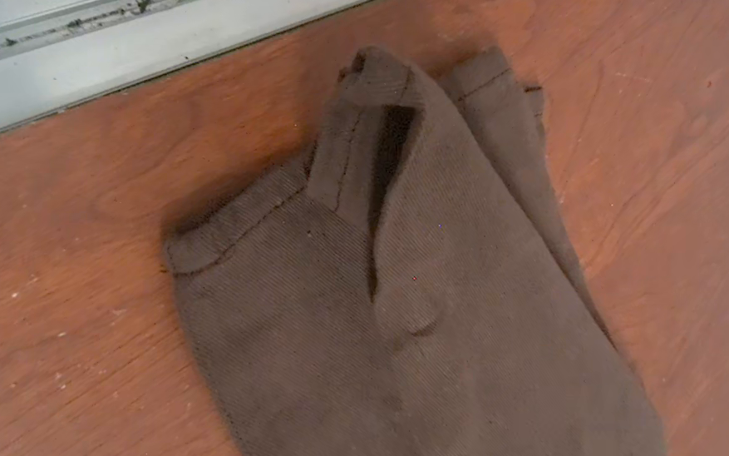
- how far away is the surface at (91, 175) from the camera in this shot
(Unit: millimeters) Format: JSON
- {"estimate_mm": 195}
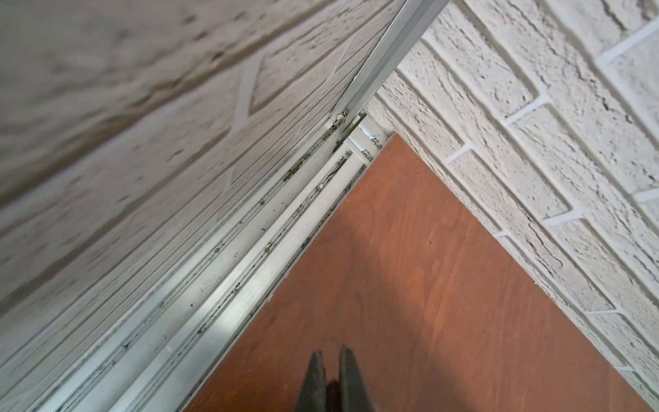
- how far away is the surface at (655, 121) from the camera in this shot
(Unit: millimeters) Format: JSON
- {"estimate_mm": 245}
